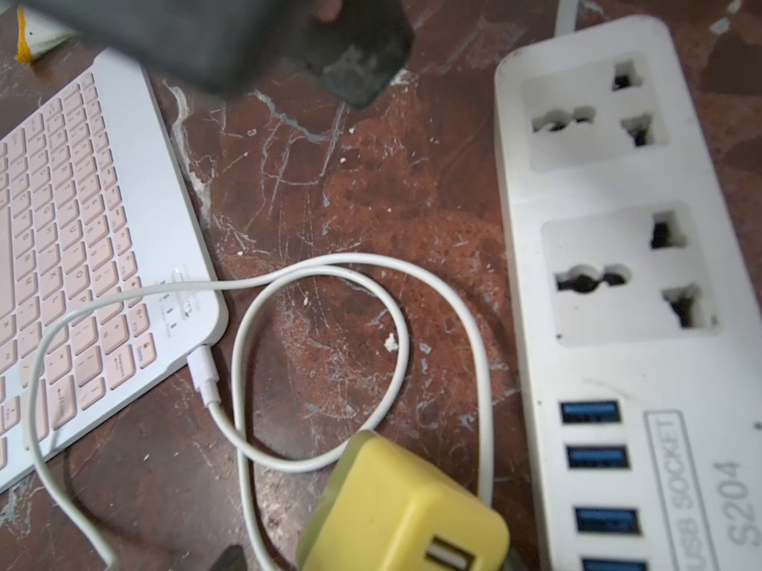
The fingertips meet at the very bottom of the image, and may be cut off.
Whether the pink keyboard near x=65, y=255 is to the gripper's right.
no

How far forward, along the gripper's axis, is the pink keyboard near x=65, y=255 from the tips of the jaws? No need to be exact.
0.15 m

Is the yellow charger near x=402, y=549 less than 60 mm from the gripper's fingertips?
yes

